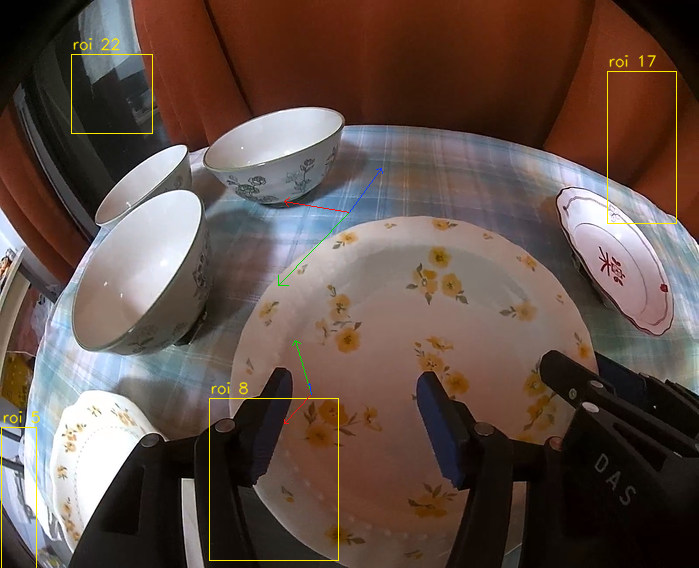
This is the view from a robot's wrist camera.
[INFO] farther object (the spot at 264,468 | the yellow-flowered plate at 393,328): yellow-flowered plate at 393,328
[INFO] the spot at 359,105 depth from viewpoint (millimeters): 282
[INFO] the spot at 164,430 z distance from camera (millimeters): 134
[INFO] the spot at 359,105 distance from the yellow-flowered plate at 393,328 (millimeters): 303
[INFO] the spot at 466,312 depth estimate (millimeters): 154
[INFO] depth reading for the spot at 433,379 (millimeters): 102
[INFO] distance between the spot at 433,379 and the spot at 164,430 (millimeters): 170
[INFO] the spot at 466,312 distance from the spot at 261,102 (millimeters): 361
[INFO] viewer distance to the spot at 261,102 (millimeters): 274
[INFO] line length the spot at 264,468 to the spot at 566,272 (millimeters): 248
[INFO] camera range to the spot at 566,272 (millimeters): 174
